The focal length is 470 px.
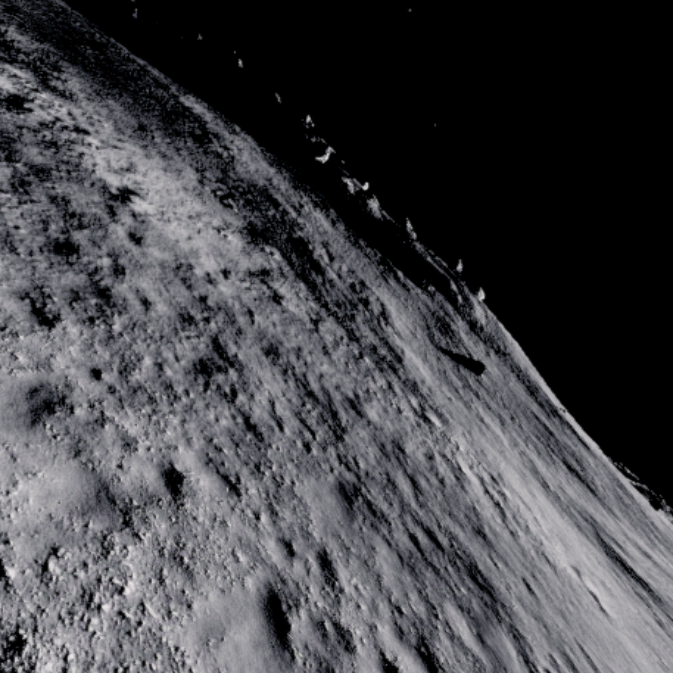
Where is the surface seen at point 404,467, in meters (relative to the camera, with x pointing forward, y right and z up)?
(13.83, 2.08, -3.95)

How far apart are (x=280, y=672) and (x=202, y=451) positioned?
12.1 feet

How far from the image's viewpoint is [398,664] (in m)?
6.51

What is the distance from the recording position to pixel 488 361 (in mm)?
51872

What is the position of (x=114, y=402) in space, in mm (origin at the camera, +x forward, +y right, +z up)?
(7572, -3350, -1034)

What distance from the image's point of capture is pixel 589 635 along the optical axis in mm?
12572

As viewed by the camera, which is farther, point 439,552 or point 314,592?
point 439,552

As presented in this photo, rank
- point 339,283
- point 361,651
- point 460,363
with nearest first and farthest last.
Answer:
point 361,651
point 339,283
point 460,363

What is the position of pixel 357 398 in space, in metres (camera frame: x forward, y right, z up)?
(16.36, 0.79, -2.18)

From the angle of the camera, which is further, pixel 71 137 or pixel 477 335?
pixel 477 335

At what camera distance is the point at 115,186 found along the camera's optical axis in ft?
58.3

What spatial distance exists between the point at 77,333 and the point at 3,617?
17.6 feet

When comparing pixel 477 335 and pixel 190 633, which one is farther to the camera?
pixel 477 335

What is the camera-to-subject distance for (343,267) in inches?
1452

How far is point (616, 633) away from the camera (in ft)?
47.2

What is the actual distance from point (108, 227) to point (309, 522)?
34.3ft

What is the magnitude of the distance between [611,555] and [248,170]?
1480 inches

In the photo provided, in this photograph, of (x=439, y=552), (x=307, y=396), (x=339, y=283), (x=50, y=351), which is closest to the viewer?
(x=50, y=351)

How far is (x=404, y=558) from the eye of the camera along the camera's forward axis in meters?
9.24

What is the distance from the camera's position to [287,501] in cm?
832

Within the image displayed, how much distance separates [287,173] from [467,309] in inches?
1146

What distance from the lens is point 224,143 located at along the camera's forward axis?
136ft

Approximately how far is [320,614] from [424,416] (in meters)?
14.9
